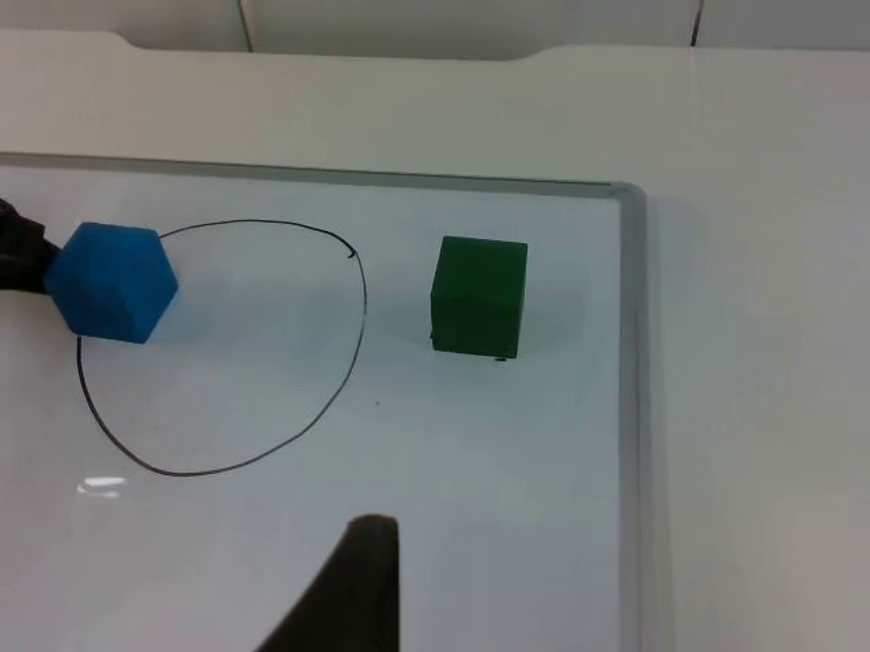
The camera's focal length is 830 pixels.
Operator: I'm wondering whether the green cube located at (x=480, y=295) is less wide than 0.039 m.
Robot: No.
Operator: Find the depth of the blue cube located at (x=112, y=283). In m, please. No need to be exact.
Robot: 0.46
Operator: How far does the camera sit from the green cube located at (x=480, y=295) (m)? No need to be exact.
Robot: 0.45
